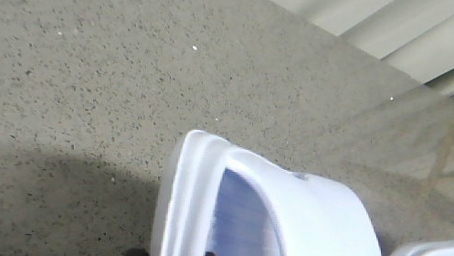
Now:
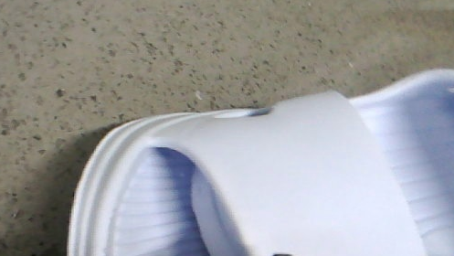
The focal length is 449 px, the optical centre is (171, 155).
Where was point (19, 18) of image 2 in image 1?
[118, 107]
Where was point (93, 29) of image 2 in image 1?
[155, 123]
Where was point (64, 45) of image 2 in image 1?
[138, 128]
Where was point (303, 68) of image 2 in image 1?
hidden
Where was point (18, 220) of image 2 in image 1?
[95, 216]
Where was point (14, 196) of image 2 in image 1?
[95, 202]
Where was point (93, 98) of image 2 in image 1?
[146, 162]
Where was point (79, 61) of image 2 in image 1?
[143, 139]
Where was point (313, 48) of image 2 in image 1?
hidden
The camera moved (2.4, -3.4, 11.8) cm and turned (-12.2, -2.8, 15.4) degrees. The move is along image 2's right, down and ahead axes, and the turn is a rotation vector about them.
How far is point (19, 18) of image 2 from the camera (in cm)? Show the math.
Match in image 1: (118, 107)
Lens distortion: small
Without the rotation = (118, 107) rotated by (12.2, 2.8, -15.4) degrees = (114, 22)
Shift in x = 114 - 19 = 95 px
Pixels from centre = 114 - 171 = -57 px
Depth = (focal length * move right - pixels from centre * move ahead) / shift = (449 * 2.4 - (-57) * 11.8) / 95 = (1077.6 - (-672.6)) / 95 = 1750.2 / 95 = 18.4 cm
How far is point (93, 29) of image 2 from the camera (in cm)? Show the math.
Match in image 1: (155, 123)
Lens distortion: small
Without the rotation = (155, 123) rotated by (12.2, 2.8, -15.4) degrees = (155, 28)
Shift in x = 155 - 93 = 62 px
Pixels from centre = 155 - 171 = -16 px
Depth = (focal length * move right - pixels from centre * move ahead) / shift = (449 * 2.4 - (-16) * 11.8) / 62 = (1077.6 - (-188.8)) / 62 = 1266.4 / 62 = 20.4 cm
